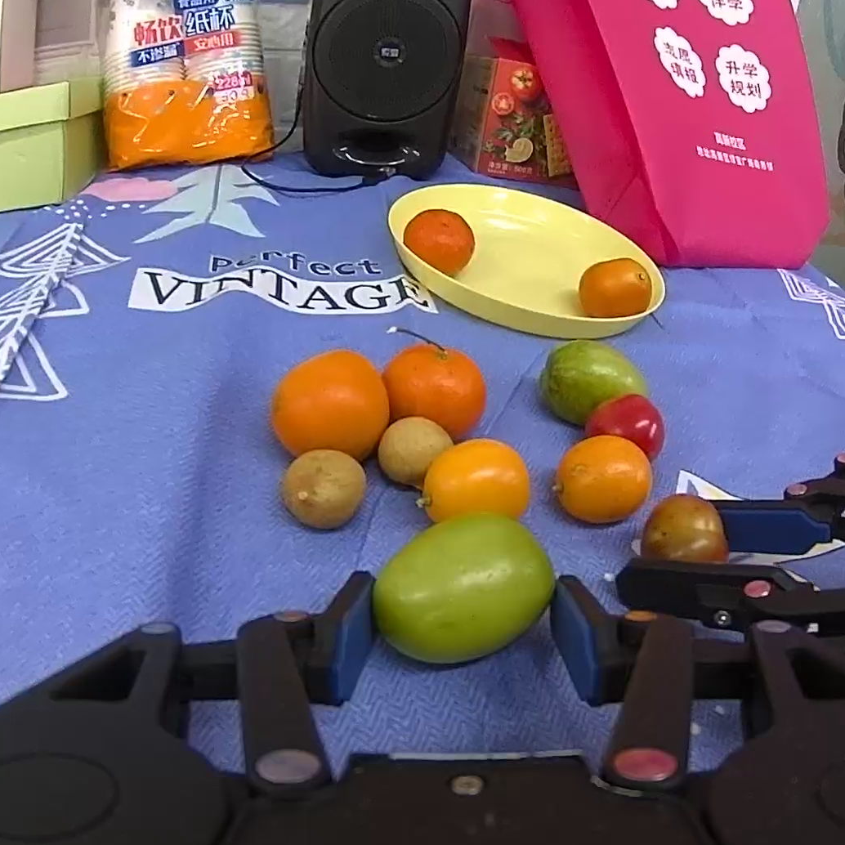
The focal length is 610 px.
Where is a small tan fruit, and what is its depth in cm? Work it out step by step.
Location: (325, 481)
Opposite edges: (305, 524), (341, 452)
Apparent span = √((341 - 305)² + (524 - 452)²) = 80 px
Physical span ≈ 2.6 cm
Distance from the camera = focal length · physical span / apparent span = 610 · 2.6 / 80 = 19.8 cm
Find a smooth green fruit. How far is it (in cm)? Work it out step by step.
Location: (471, 581)
Opposite edges: (389, 641), (534, 538)
Apparent span = √((534 - 389)² + (641 - 538)²) = 178 px
Physical span ≈ 4.3 cm
Distance from the camera = focal length · physical span / apparent span = 610 · 4.3 / 178 = 14.7 cm
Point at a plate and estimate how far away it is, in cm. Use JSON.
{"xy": [534, 249], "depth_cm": 41.2}
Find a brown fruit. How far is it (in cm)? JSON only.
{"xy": [684, 529], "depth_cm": 18.0}
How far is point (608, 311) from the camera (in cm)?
33.7
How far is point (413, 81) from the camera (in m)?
0.426
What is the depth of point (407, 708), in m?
0.149
